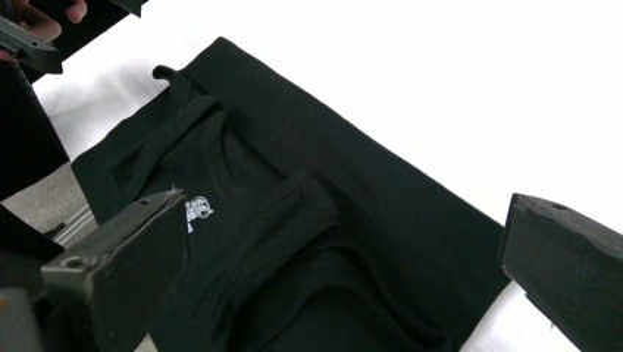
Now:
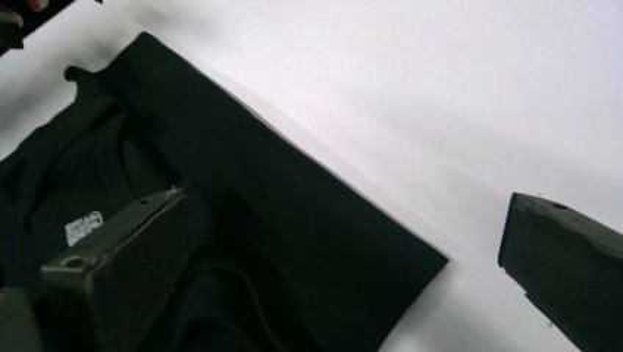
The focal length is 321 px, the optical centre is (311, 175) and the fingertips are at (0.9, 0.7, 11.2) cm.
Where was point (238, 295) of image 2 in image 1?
[360, 269]
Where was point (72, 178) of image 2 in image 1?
[179, 165]
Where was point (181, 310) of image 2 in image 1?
[305, 281]
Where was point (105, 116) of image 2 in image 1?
[208, 112]
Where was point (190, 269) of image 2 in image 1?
[314, 247]
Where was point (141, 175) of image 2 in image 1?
[245, 167]
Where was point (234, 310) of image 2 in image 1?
[359, 281]
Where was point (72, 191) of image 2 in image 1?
[178, 177]
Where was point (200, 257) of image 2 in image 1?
[325, 237]
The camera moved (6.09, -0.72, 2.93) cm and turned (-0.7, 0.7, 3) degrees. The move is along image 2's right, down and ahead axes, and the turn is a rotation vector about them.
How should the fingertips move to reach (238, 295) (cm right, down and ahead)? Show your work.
In image 1: (360, 269)
Lens distortion: small
Without the rotation = (360, 269) rotated by (0.7, -0.7, -3) degrees = (361, 262)
Shift in x = 361 - 238 = 123 px
Pixels from centre = 361 - 311 = 50 px
Depth = (focal length × move right - pixels from centre × move ahead) / shift = (321 × 6.09 - 50 × 2.93) / 123 = (1954.89 - 146.5) / 123 = 1808.39 / 123 = 14.7 cm
Right of the camera = (x - centre x) × depth / focal length = (238 - 311) × 14.7 / 321 = -3.3 cm
Down from the camera = (y - centre y) × depth / focal length = (295 - 175) × 14.7 / 321 = 5.5 cm
Offset = (right, down, depth) - fingertips = (-3.3, 5.5, 14.7) - (0.9, 0.7, 11.2) = (-4.2, 4.8, 3.5) cm
Would the fingertips close on that exact spot? no
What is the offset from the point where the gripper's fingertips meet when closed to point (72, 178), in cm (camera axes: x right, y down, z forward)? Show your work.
In image 1: (179, 165)
Lens distortion: small
Without the rotation = (179, 165) rotated by (0.7, -0.7, -3) degrees = (174, 168)
Shift in x = 174 - 72 = 102 px
Pixels from centre = 174 - 311 = -137 px
Depth = (focal length × move right - pixels from centre × move ahead) / shift = (321 × 6.09 - (-137) × 2.93) / 102 = (1954.89 - (-401.41)) / 102 = 2356.3 / 102 = 23.1 cm
Right of the camera ≈ -17.4 cm
Down from the camera ≈ 0.2 cm
Offset = (right, down, depth) - fingertips = (-17.4, 0.2, 23.1) - (0.9, 0.7, 11.2) = (-18.3, -0.5, 11.9) cm
Would the fingertips close on that exact spot? no
